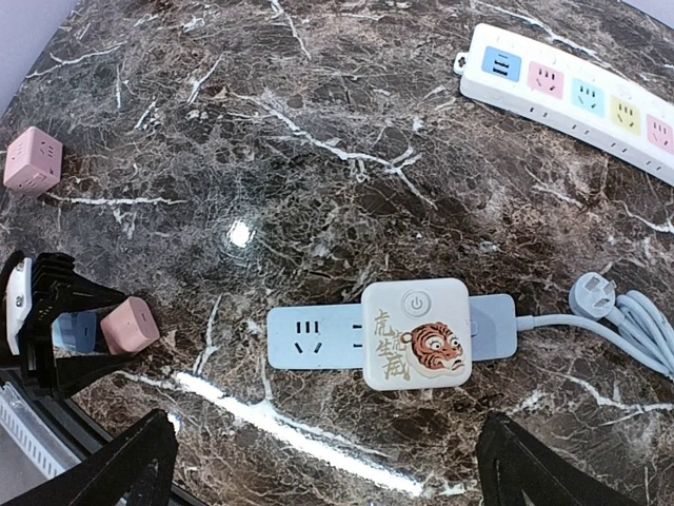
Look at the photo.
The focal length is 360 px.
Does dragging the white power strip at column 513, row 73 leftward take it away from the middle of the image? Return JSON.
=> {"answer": "no"}
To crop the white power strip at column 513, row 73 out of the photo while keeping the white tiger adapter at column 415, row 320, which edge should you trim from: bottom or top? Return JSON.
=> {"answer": "top"}
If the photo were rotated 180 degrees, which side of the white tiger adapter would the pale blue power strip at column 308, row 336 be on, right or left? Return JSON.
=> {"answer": "right"}
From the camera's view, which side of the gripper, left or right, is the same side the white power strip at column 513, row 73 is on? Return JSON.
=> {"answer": "right"}
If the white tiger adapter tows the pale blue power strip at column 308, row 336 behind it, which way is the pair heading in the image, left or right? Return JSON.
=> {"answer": "right"}
